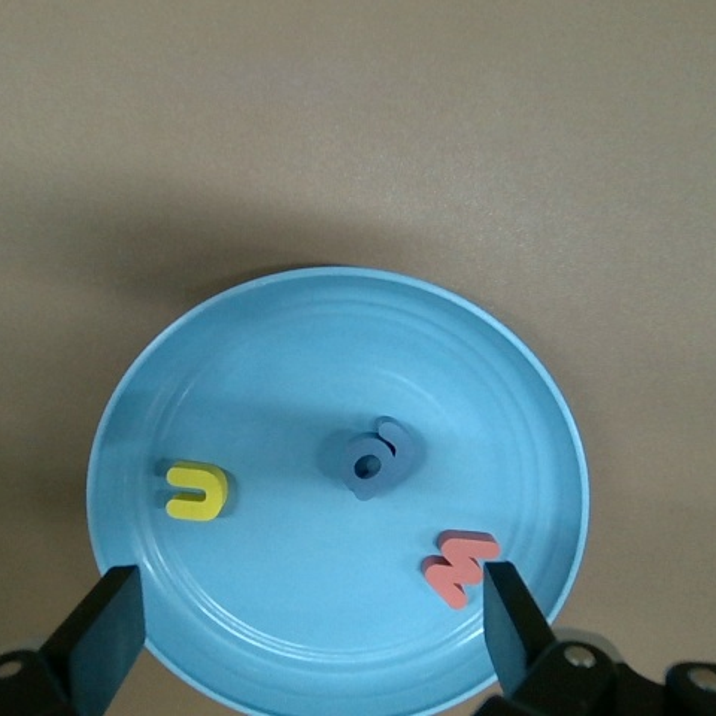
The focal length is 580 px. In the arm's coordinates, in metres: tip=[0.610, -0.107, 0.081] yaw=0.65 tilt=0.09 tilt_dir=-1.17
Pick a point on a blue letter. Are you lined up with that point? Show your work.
Blue letter: at (376, 457)
Where the gripper would land: (328, 463)
Offset right in the image ~ 0.020 m
Offset up in the image ~ 0.005 m
Image right, in the arm's axes = (cos(yaw), sin(yaw)) = (cos(0.65), sin(0.65)) = (0.796, 0.605)
Image up, in the arm's axes = (-sin(yaw), cos(yaw)) = (-0.605, 0.796)
Move = offset right * image right + offset up * image up = 0.020 * (0.796, 0.605) + 0.005 * (-0.605, 0.796) = (0.013, 0.016) m
Goal = tip + move = (0.610, -0.107) + (0.013, 0.016) = (0.623, -0.091) m
Distance to move = sqrt(0.013**2 + 0.016**2) = 0.021 m
Lined up (within 0.02 m)? 0.021 >= 0.02, so no
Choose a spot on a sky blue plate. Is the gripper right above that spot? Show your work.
Sky blue plate: at (319, 343)
Where the gripper would land: (328, 463)
Offset right in the image ~ -0.003 m
Offset up in the image ~ 0.051 m
Image right, in the arm's axes = (cos(yaw), sin(yaw)) = (cos(0.65), sin(0.65)) = (0.796, 0.605)
Image up, in the arm's axes = (-sin(yaw), cos(yaw)) = (-0.605, 0.796)
Move = offset right * image right + offset up * image up = -0.003 * (0.796, 0.605) + 0.051 * (-0.605, 0.796) = (-0.033, 0.039) m
Goal = tip + move = (0.610, -0.107) + (-0.033, 0.039) = (0.577, -0.068) m
Distance to move = sqrt((-0.033)**2 + 0.039**2) = 0.051 m
Lined up (within 0.02 m)? 0.051 >= 0.02, so no
